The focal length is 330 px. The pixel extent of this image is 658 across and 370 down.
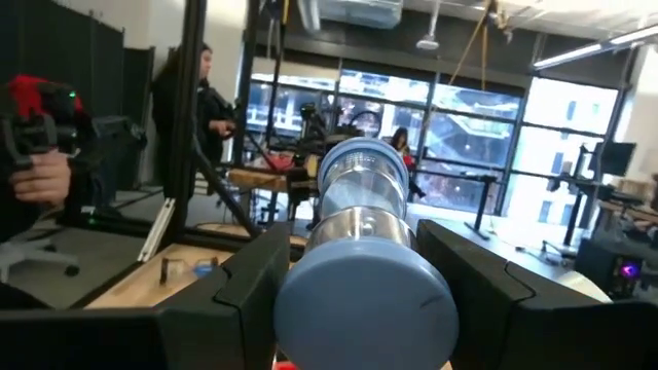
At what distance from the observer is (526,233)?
4.03 metres

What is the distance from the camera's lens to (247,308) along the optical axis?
64mm

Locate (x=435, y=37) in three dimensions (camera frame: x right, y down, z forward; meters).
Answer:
(1.353, -1.800, 4.165)

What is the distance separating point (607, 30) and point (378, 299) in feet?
16.92

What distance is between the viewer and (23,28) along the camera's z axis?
2.24m

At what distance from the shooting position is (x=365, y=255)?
71mm

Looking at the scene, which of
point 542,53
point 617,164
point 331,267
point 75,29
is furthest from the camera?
point 542,53

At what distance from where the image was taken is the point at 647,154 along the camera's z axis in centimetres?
297.0

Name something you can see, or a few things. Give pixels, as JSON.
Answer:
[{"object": "blue-capped clear tube", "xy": [354, 247]}]

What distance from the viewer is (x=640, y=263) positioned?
272.3 cm

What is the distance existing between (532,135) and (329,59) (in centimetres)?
282.4

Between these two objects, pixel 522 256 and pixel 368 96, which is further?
pixel 368 96

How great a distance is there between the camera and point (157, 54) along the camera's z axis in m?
3.50

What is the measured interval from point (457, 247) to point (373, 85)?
14.737ft

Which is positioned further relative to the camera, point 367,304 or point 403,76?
point 403,76

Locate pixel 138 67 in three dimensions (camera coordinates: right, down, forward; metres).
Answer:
(-1.860, -1.126, 3.276)

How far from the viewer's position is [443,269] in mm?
83

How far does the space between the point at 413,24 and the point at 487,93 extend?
51.34 inches
